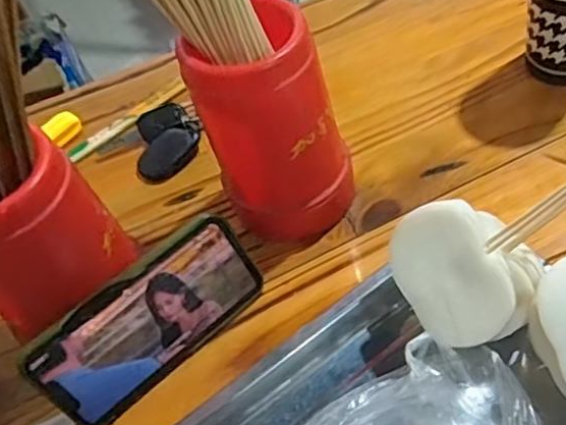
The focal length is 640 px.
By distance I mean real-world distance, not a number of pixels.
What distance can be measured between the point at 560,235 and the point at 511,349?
0.349 feet

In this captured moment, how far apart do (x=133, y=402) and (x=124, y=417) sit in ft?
0.04

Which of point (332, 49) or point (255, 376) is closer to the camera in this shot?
point (255, 376)

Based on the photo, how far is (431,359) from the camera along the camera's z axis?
359mm

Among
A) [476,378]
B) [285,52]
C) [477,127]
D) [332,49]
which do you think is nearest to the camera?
[476,378]

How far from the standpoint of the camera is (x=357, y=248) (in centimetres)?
47.8

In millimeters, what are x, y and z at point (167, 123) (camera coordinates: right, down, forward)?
(-92, -73, 588)

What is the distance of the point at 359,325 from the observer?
0.44 m

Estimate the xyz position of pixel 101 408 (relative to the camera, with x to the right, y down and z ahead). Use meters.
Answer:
(-0.110, 0.124, 0.426)

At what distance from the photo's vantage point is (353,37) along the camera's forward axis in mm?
632

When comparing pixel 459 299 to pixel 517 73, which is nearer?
pixel 459 299

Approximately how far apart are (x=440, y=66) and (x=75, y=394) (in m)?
0.40

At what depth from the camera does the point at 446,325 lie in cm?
36.3

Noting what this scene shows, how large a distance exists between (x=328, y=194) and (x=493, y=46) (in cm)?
24.9

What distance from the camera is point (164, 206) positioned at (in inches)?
21.63

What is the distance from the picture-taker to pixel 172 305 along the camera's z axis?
0.44 m

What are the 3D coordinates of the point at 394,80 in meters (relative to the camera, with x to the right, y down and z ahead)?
(0.103, -0.119, 0.584)

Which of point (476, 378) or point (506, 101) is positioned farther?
point (506, 101)

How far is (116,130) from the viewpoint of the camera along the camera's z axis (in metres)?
0.60

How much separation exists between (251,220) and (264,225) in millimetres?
15

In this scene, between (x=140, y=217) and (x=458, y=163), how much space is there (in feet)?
0.85

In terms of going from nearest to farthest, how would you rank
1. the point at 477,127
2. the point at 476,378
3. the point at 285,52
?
1. the point at 476,378
2. the point at 285,52
3. the point at 477,127

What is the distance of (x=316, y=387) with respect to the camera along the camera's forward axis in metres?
0.42
